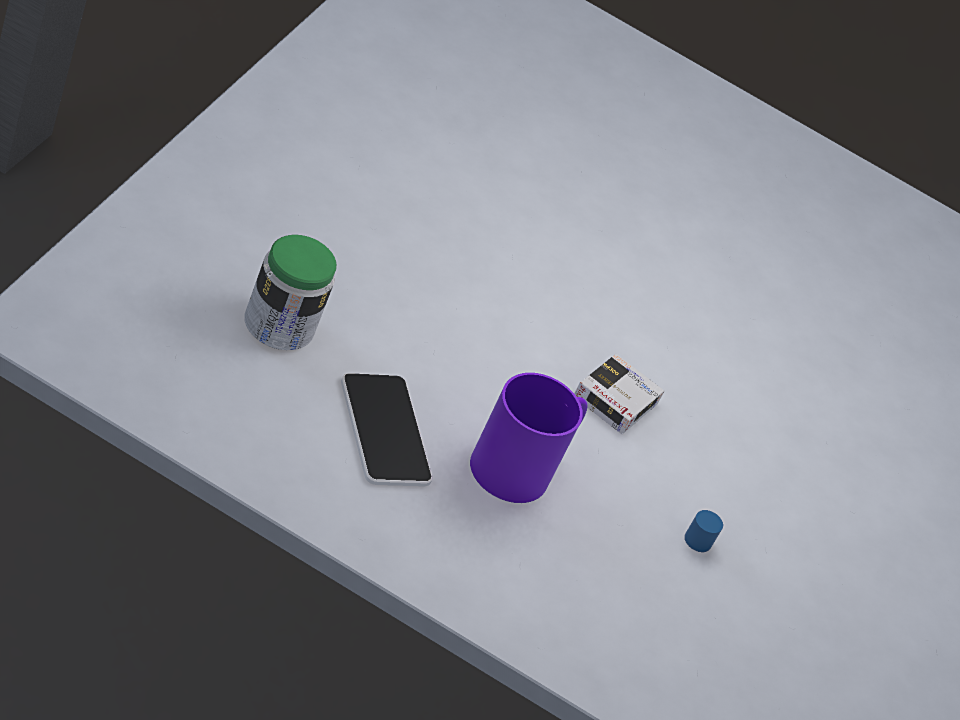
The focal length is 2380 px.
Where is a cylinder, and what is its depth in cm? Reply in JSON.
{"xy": [703, 531], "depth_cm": 257.8}
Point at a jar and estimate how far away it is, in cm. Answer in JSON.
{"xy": [291, 292], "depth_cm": 254.4}
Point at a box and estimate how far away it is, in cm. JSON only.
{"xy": [619, 393], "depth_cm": 269.8}
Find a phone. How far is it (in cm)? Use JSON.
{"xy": [386, 430], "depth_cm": 256.4}
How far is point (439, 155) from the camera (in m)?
2.934
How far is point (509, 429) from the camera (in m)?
2.500
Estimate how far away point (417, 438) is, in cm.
257.0
